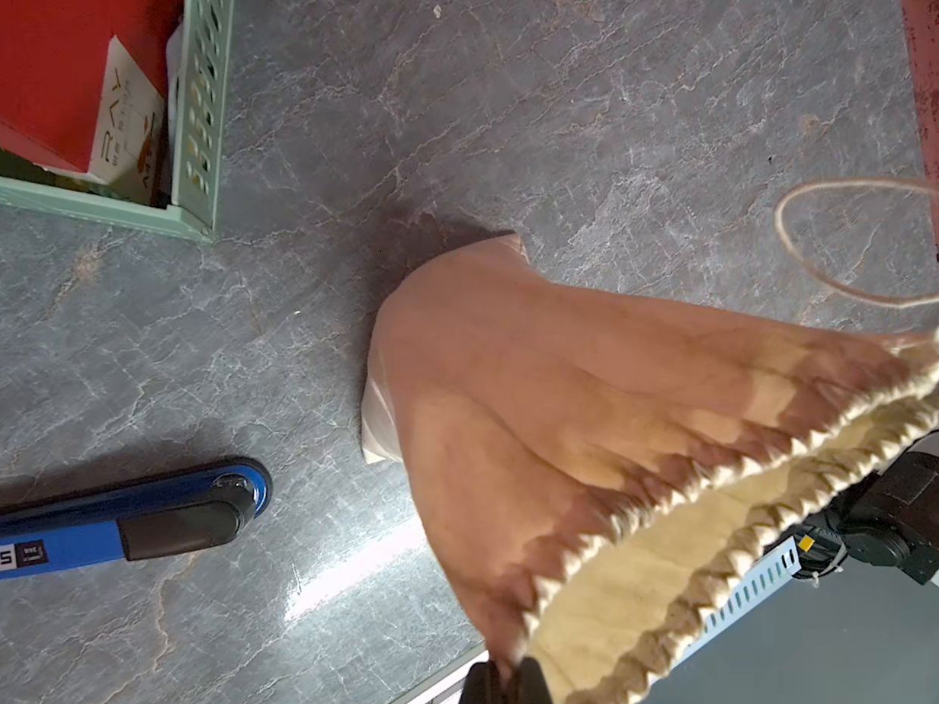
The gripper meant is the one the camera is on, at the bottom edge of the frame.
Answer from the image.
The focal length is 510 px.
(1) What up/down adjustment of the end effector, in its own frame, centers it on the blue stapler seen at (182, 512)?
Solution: down: 10.1 cm
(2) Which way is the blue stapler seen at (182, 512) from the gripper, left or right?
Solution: left
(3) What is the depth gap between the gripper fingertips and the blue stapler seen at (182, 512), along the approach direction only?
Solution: 17.0 cm
